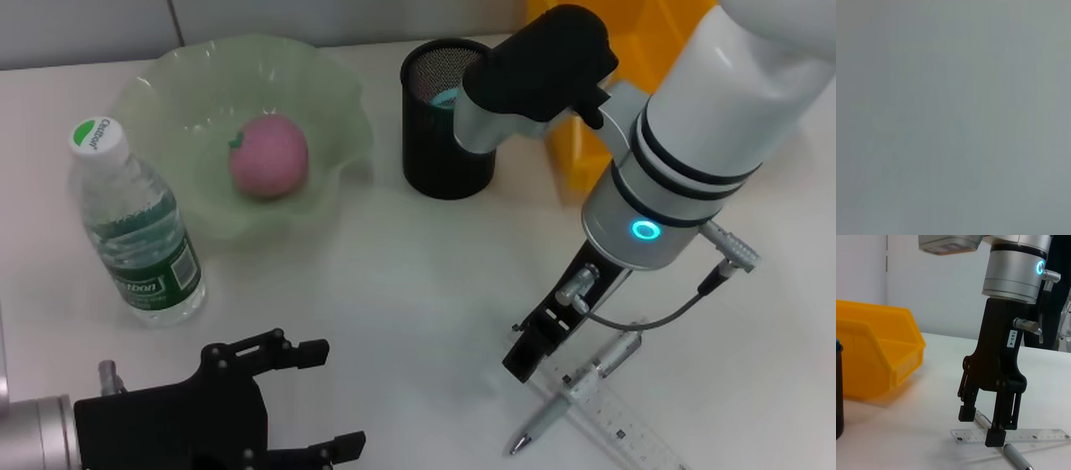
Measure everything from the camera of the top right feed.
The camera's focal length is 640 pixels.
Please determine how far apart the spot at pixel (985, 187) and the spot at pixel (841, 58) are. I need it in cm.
Roughly 7.1 centimetres.

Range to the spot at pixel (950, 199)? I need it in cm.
Roughly 22.2 centimetres.

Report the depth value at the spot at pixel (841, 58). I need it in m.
Roughly 0.238 metres.

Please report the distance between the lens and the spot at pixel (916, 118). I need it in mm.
Roughly 230 millimetres.

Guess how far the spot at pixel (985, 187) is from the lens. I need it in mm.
Roughly 221 millimetres.

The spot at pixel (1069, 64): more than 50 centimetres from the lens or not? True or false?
False.

